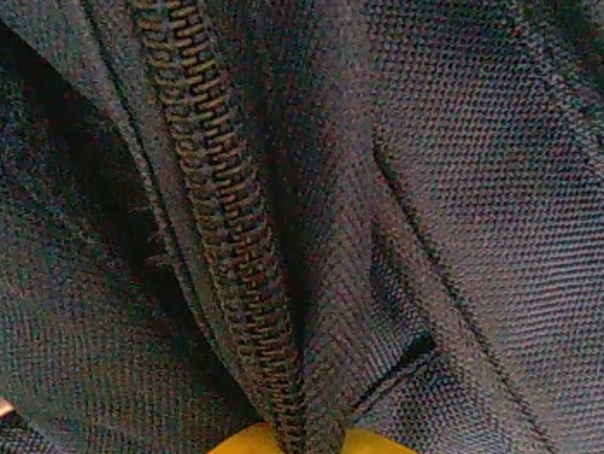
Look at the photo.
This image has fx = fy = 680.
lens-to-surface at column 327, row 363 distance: 8.1cm
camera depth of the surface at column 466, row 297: 9.0cm
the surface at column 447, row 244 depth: 8.7cm
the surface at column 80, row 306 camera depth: 8.4cm
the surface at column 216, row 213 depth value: 7.7cm
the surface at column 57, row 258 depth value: 8.2cm
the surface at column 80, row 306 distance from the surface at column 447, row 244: 4.7cm
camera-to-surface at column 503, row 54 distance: 8.3cm
